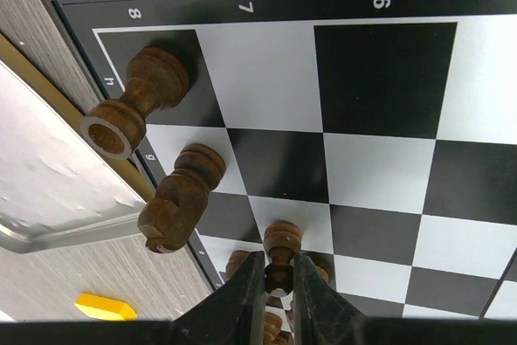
- If only the corner square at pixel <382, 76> can move, must it move right to line up with the gripper? (Y/N)
- N
- Which way should the gripper move sideways to get away from the board at pixel <429, 128>, left or right?
- Left
- For the board at pixel <429, 128> to reach the corner square, which vertical direction in the image does it need to move?
- Up
